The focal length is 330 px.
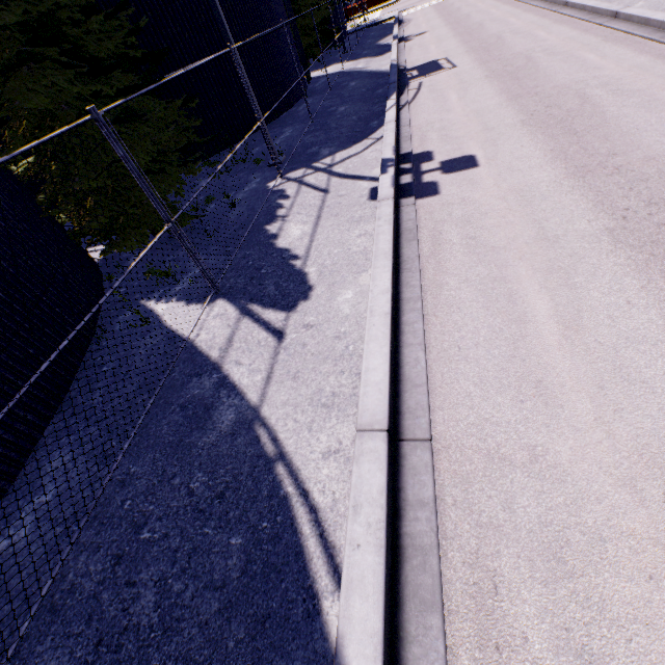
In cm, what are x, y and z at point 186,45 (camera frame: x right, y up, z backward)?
(-546, 1074, -1243)

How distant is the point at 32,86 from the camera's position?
6.36 m

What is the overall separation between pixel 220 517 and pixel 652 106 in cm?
1058

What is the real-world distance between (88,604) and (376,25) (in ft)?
150

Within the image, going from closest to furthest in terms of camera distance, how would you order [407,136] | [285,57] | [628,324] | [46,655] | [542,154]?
[46,655], [628,324], [542,154], [407,136], [285,57]

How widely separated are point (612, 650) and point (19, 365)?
7.29 meters

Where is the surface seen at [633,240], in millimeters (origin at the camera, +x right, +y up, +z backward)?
(4022, 1229, -4445)

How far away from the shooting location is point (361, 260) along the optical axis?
6.35m

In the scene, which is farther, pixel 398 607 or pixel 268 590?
pixel 268 590

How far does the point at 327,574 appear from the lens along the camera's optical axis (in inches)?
120

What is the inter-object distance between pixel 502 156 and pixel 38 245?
31.4 ft

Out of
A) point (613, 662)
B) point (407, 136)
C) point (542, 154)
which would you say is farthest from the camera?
point (407, 136)

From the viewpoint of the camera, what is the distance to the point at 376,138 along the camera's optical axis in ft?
35.3

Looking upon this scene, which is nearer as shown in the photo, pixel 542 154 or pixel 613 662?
pixel 613 662

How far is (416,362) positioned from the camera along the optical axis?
13.3 feet

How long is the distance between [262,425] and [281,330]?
1.74m

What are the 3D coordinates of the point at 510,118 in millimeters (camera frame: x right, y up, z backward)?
(4455, 5338, -8312)

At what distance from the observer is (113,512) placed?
3.78 metres

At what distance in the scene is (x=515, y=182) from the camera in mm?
6258

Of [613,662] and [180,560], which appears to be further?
[180,560]

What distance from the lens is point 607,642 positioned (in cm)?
217

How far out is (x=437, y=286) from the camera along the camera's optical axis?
4941 mm

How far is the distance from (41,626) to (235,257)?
608cm
